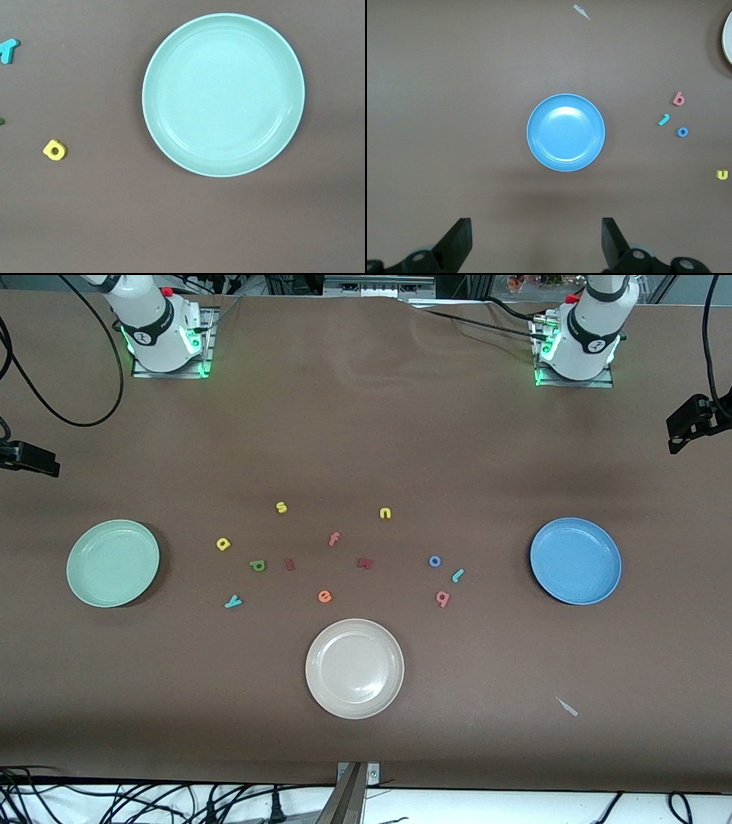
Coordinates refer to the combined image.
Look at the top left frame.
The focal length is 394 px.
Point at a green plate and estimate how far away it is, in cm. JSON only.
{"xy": [223, 93], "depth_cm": 49.6}
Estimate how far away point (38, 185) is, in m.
0.547
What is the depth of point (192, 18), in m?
0.471
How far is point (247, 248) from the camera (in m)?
0.578
